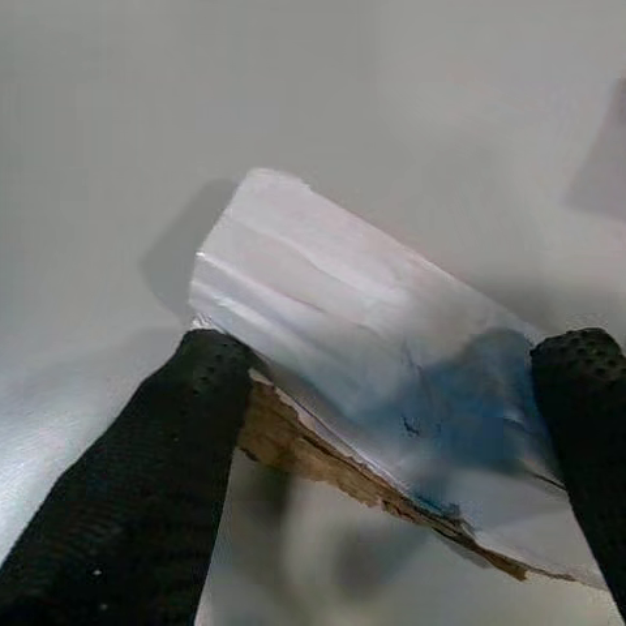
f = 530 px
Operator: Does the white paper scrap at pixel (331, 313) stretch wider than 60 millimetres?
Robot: Nope.
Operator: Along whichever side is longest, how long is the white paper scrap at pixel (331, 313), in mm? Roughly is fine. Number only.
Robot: 75
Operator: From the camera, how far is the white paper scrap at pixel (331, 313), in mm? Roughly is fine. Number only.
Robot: 94
